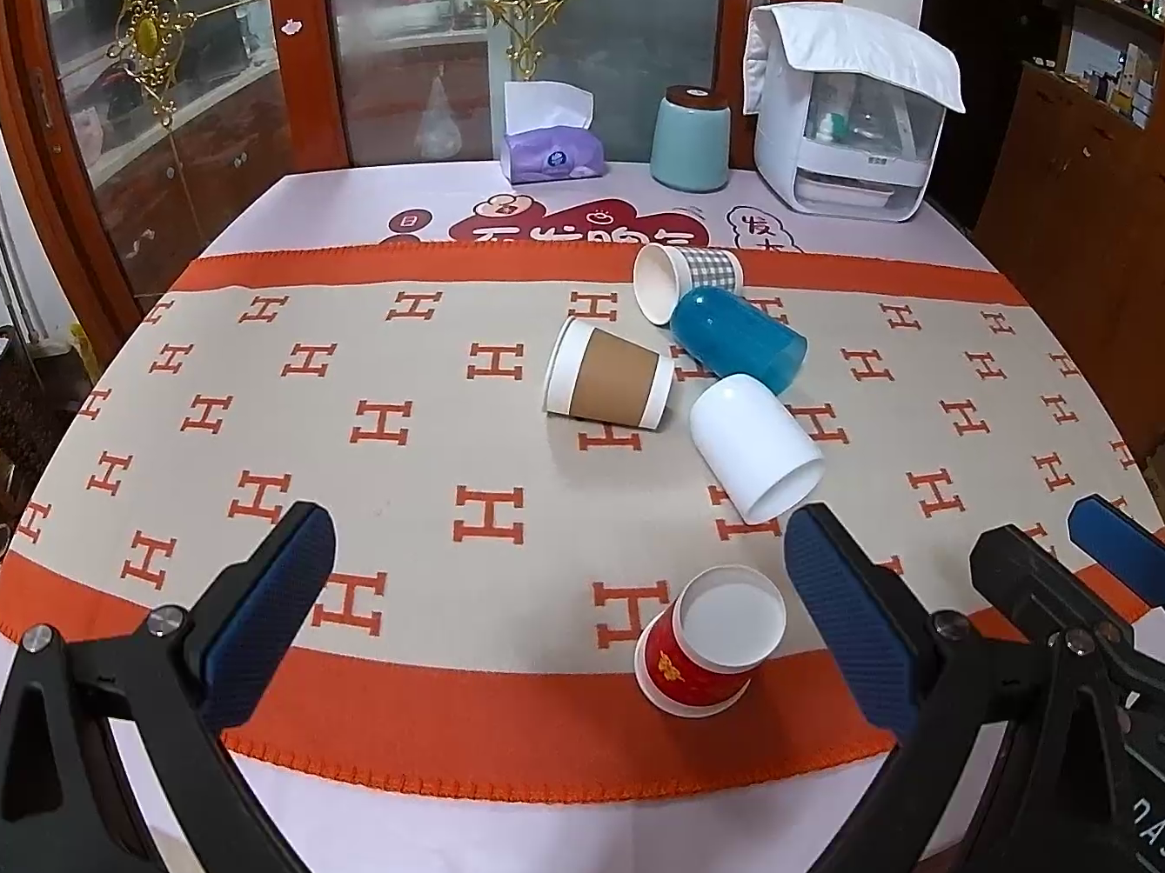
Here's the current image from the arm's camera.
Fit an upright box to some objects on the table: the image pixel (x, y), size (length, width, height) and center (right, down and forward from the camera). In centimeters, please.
- red paper cup: [701, 653]; [6.3, 5.7, 7.5]; [6.4, 11.4, 25.7] cm
- white plastic cup: [756, 450]; [8.5, 6.3, 6.0]; [11.3, 1.3, 35.2] cm
- brown paper cup: [593, 373]; [8.4, 4.8, 6.5]; [1.9, -3.2, 38.1] cm

